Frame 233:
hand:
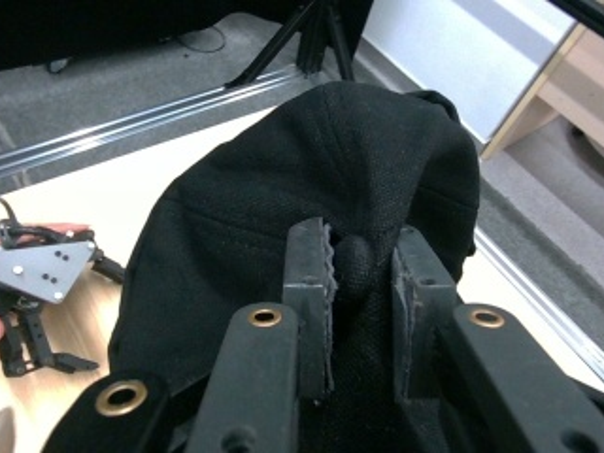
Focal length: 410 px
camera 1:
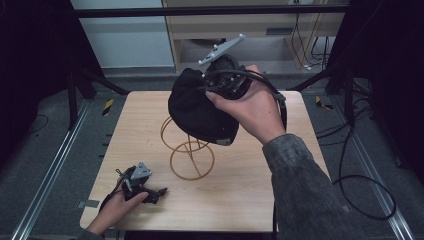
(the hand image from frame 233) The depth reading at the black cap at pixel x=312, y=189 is 134 mm.
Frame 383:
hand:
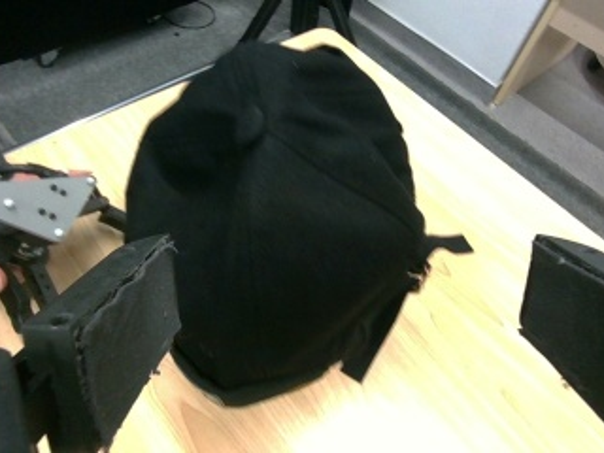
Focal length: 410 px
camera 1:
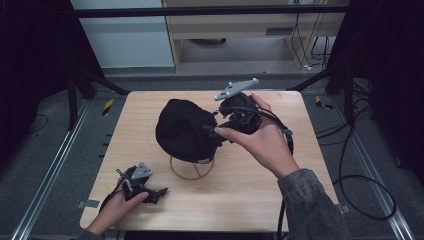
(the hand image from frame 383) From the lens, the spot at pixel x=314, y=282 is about 174 mm away.
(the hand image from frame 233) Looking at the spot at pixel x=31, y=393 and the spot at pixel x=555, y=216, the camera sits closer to the spot at pixel x=31, y=393.
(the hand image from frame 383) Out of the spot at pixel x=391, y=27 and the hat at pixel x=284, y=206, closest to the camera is the hat at pixel x=284, y=206.
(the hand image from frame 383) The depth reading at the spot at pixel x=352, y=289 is 185 mm.
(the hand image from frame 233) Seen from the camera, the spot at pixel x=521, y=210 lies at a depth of 1464 mm.
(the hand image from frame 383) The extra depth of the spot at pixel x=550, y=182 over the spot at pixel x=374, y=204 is 1136 mm.
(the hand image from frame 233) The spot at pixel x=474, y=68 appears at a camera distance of 1423 mm.
